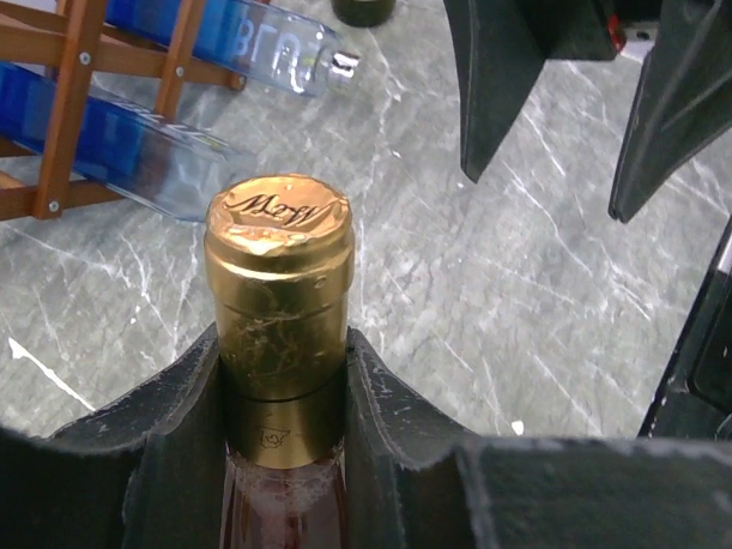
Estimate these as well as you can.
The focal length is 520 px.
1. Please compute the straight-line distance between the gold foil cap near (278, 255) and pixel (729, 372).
It comes to 43.1 centimetres.
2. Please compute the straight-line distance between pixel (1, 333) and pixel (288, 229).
It comes to 40.6 centimetres.
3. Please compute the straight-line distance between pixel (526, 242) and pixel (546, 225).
It comes to 2.7 centimetres.
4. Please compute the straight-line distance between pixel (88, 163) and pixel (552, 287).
It comes to 38.2 centimetres.
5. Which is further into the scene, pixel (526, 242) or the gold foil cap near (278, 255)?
Pixel (526, 242) is more distant.
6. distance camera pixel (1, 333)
Depth: 38.5 centimetres.
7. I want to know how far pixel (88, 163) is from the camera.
Maybe 37.4 centimetres.
